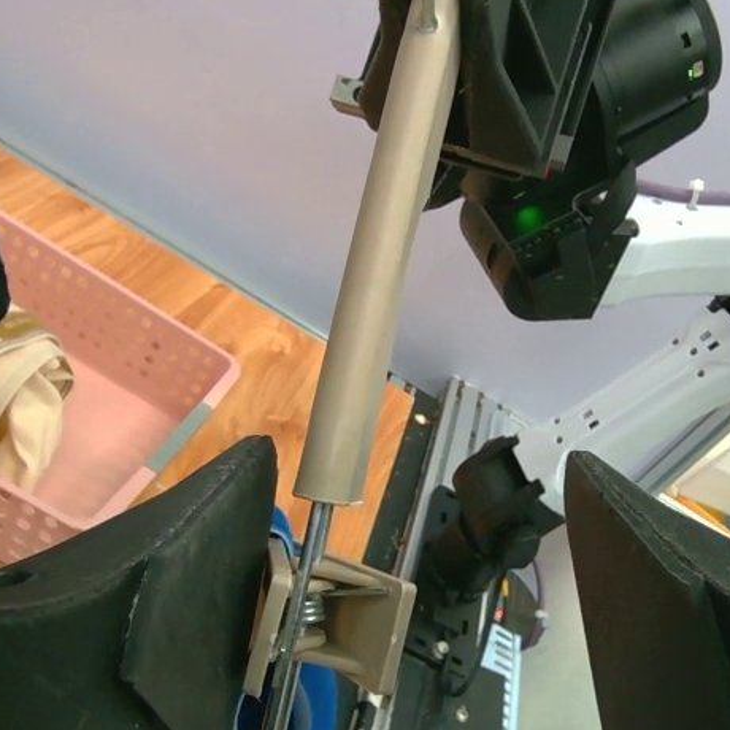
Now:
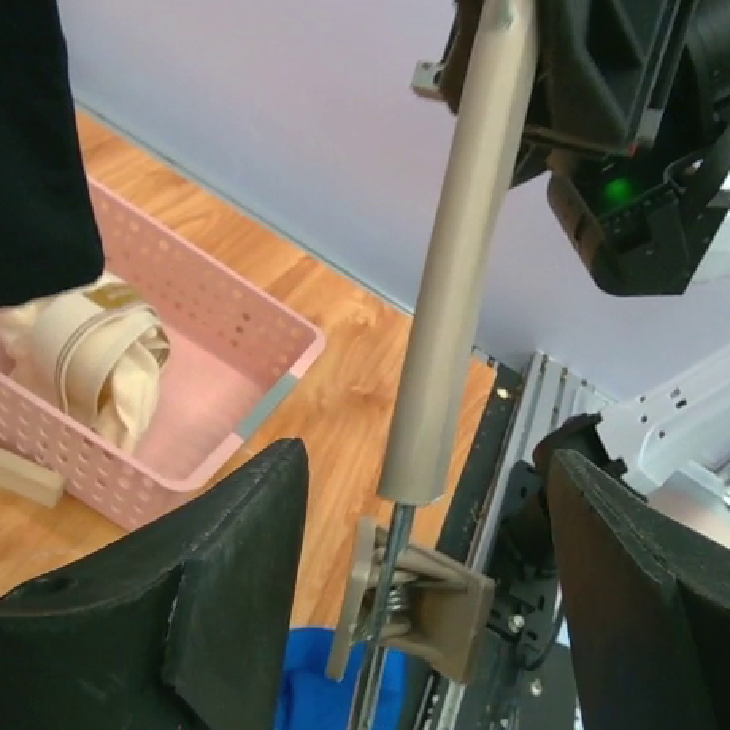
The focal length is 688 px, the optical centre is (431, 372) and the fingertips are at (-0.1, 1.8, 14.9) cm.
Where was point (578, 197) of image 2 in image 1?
[490, 224]
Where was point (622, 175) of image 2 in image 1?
[533, 203]
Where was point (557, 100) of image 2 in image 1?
[475, 118]
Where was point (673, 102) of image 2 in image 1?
[581, 133]
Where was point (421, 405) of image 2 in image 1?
[341, 399]
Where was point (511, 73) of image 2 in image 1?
[436, 76]
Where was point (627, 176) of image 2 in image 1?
[537, 205]
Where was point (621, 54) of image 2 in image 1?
[535, 79]
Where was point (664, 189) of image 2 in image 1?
[572, 218]
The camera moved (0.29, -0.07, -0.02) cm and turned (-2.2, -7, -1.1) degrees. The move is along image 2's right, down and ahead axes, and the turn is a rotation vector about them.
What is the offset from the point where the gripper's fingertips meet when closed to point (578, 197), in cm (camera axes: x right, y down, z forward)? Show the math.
Match in image 1: (490, 224)
Lens distortion: small
Corrected for the turn = (490, 224) rotated by (2.2, 7, 1.1) degrees = (580, 195)
Shift in x = 580 - 578 = 2 px, too small to triangulate
Depth by eye ≈ 32.4 cm
Right of the camera = (x - centre x) * depth / focal length = (578 - 431) * 32.4 / 688 = 6.9 cm
Down from the camera = (y - centre y) * depth / focal length = (197 - 372) * 32.4 / 688 = -8.2 cm
Offset = (right, down, depth) - fingertips = (6.9, -8.2, 32.4) - (-0.1, 1.8, 14.9) = (7.0, -10.0, 17.5) cm
Between the fingers? no
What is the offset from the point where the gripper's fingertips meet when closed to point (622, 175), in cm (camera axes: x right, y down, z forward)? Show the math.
Match in image 1: (533, 203)
Lens distortion: small
Corrected for the turn = (533, 203) rotated by (2.2, 7, 1.1) degrees = (626, 173)
Shift in x = 626 - 622 = 4 px, too small to triangulate
Depth by eye ≈ 31.2 cm
Right of the camera = (x - centre x) * depth / focal length = (622 - 431) * 31.2 / 688 = 8.7 cm
Down from the camera = (y - centre y) * depth / focal length = (175 - 372) * 31.2 / 688 = -8.9 cm
Offset = (right, down, depth) - fingertips = (8.7, -8.9, 31.2) - (-0.1, 1.8, 14.9) = (8.8, -10.7, 16.3) cm
Between the fingers? no
